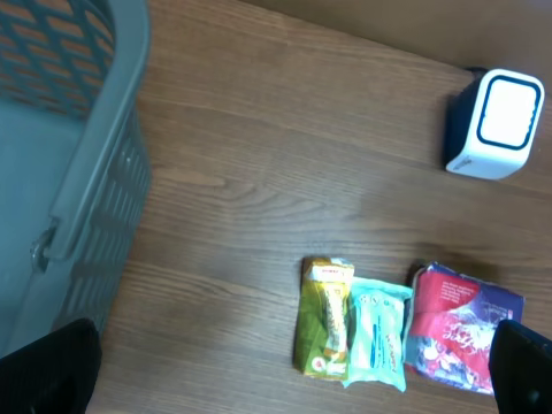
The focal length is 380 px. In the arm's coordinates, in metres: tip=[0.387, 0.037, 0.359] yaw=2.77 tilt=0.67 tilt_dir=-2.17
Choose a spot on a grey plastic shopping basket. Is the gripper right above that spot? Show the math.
Grey plastic shopping basket: pixel (36, 165)
Going straight down, the gripper lands at: (232, 293)
Gap right in the image ≈ -0.229 m
Gap up in the image ≈ 0.142 m
Image right, in the arm's axes = (cos(yaw), sin(yaw)) = (cos(2.77), sin(2.77)) = (-0.932, 0.363)
Image up, in the arm's axes = (-sin(yaw), cos(yaw)) = (-0.363, -0.932)
Move = gap right × image right + gap up × image up = -0.229 × (-0.932, 0.363) + 0.142 × (-0.363, -0.932) = (0.162, -0.215) m
Target = tip + move = (0.387, 0.037) + (0.162, -0.215) = (0.549, -0.178) m
Length of the move = √(0.162² + (-0.215)²) = 0.269 m
Lined up (within 0.02 m)? 0.269 ≥ 0.02, so no
